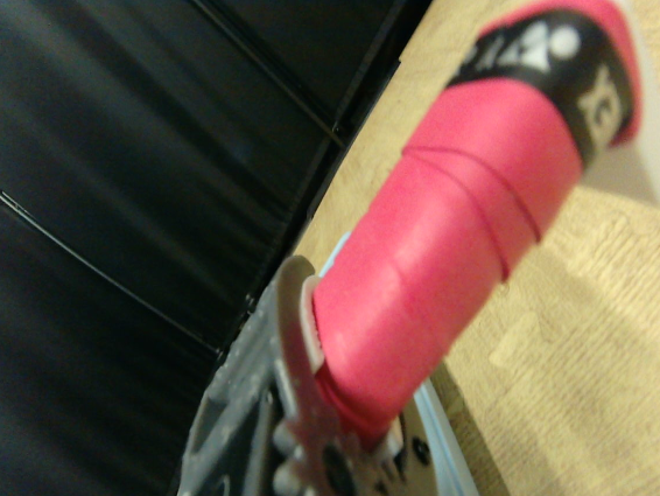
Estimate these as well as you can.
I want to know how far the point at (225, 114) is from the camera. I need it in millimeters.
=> Maybe 566 millimeters.
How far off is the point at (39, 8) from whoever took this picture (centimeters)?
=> I'd say 46.3 centimeters.
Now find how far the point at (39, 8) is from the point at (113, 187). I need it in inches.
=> Straight line: 11.6 inches.
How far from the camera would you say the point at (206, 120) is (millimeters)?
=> Maybe 560 millimeters.
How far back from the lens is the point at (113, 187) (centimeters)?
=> 54.4 centimeters or so.
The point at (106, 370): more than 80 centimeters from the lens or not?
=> no
